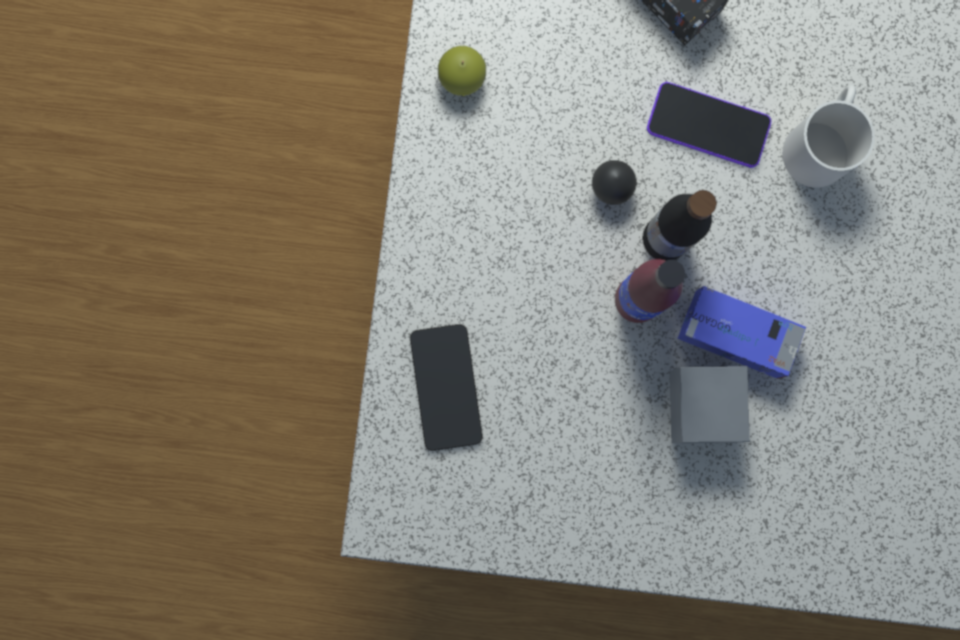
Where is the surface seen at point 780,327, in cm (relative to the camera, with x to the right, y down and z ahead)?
(36.8, 0.9, 163.2)

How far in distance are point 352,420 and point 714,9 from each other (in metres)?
1.014

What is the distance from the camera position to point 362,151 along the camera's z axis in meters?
2.376

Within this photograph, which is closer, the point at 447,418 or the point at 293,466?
the point at 447,418

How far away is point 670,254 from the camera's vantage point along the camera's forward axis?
64.14 inches

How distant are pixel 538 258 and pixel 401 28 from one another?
877 millimetres

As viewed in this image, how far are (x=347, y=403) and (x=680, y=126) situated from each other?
0.887 metres

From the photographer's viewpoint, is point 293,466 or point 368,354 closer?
point 368,354

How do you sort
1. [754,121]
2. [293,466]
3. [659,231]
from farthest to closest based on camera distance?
[293,466] > [754,121] > [659,231]

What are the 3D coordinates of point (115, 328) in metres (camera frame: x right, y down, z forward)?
(-0.636, 0.015, 2.324)

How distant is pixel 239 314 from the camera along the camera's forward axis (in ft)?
7.662

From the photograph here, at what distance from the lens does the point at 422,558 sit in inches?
64.34

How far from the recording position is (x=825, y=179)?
165.7cm

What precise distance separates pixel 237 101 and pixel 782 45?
105.2 cm

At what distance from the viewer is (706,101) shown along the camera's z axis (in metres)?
1.703

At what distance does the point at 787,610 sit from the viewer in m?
2.319

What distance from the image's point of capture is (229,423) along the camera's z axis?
91.12 inches
